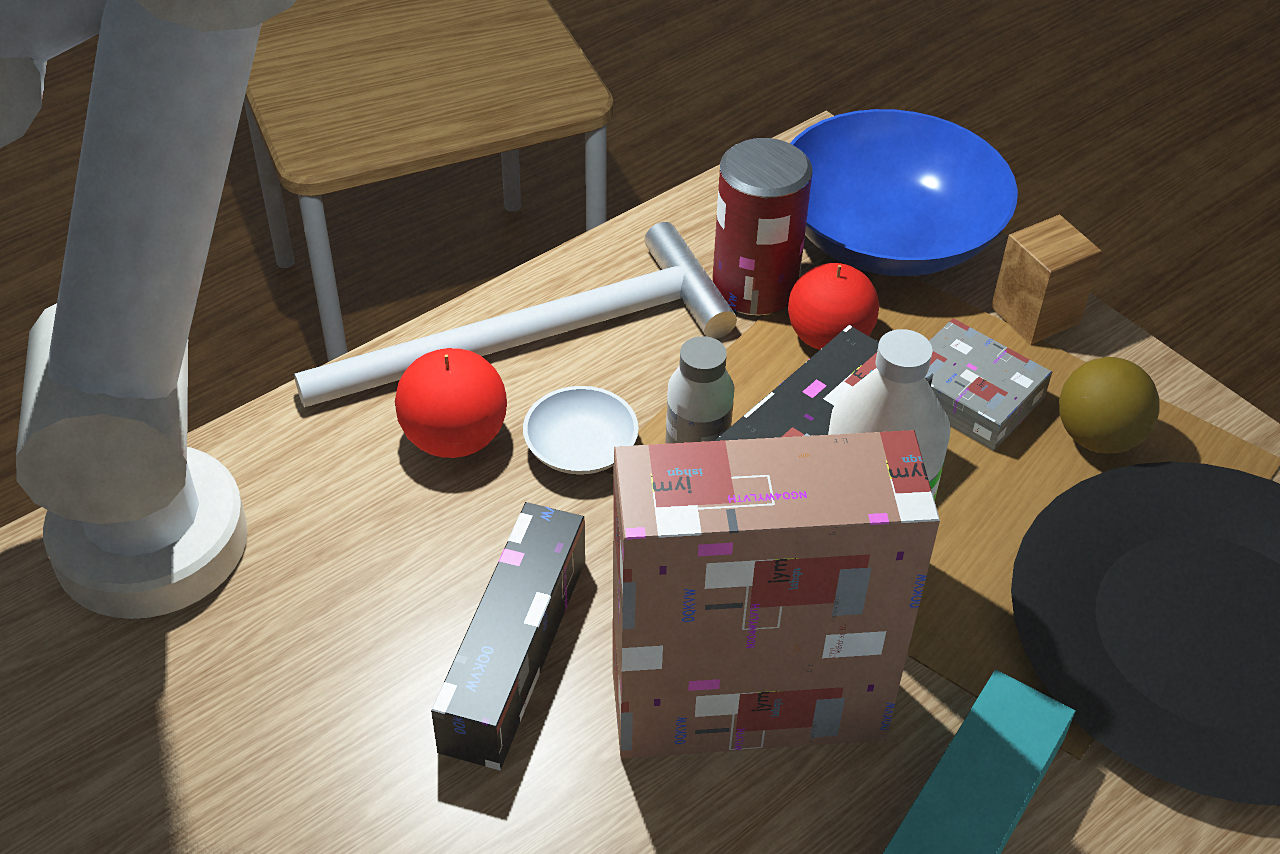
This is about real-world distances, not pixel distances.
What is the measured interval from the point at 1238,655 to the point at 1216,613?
0.033m

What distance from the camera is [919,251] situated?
1.245m

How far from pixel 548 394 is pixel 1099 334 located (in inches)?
16.57

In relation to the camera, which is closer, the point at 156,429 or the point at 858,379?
the point at 156,429

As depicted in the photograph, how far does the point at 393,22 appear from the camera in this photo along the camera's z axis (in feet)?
7.067

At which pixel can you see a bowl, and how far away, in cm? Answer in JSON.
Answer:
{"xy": [903, 191], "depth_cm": 129.2}

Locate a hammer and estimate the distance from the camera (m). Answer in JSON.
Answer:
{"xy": [541, 321], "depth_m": 1.161}

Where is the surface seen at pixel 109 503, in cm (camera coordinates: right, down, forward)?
(-31.2, 4.5, 93.2)

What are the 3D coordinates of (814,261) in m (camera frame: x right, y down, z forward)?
(0.137, -0.130, 1.244)

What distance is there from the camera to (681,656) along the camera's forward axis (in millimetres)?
866

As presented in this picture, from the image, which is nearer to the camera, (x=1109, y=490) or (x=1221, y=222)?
(x=1109, y=490)

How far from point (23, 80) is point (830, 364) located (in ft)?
1.732

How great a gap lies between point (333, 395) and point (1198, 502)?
600 millimetres

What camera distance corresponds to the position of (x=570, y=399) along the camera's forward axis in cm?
111.8

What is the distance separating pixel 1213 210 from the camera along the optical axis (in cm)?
263.3

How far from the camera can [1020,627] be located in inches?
38.91

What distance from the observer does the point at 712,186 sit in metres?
1.305

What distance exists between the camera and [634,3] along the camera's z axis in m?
3.023

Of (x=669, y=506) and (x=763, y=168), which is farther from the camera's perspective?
(x=763, y=168)
